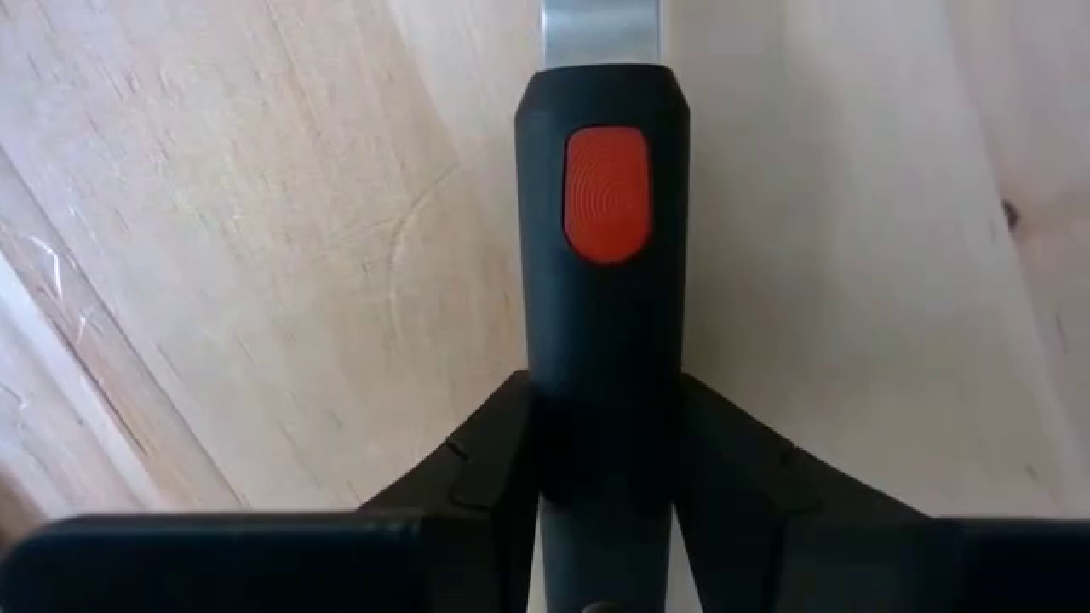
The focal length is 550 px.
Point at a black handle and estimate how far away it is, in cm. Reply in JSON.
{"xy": [603, 113], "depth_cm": 8.0}
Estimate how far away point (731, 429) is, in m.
0.078
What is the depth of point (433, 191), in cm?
10.3
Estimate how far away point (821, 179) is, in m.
0.104
